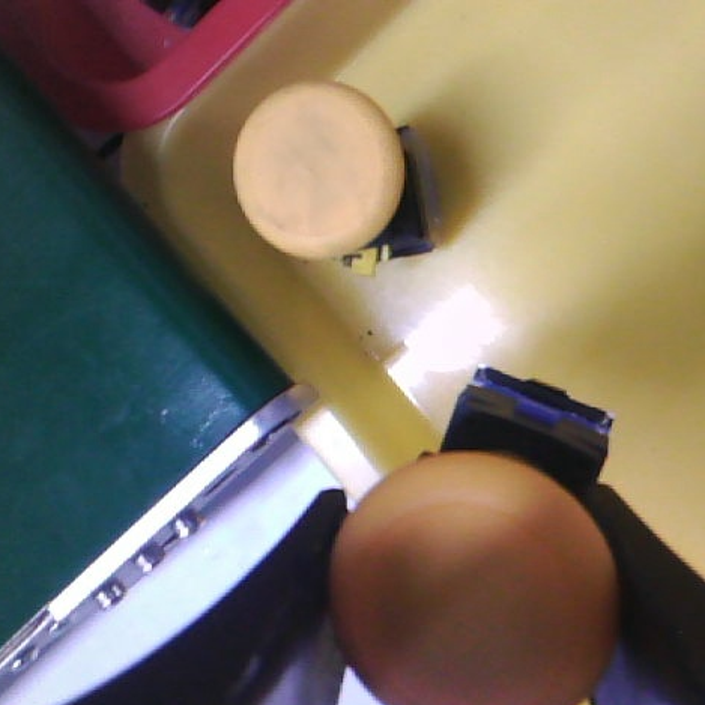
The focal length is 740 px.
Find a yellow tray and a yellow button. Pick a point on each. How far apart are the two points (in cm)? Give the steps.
Yellow tray: at (627, 262), depth ≈ 23.0 cm
Yellow button: at (317, 169), depth ≈ 16.2 cm
Offset across the image ≈ 8.4 cm
Depth offset = 23.0 − 16.2 = 6.8 cm
Distance = √(offset across the image² + depth offset²) = √(8.4² + 6.8²) = 10.8 cm
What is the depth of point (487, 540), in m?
0.089
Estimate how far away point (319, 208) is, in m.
0.163
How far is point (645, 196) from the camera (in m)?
0.228
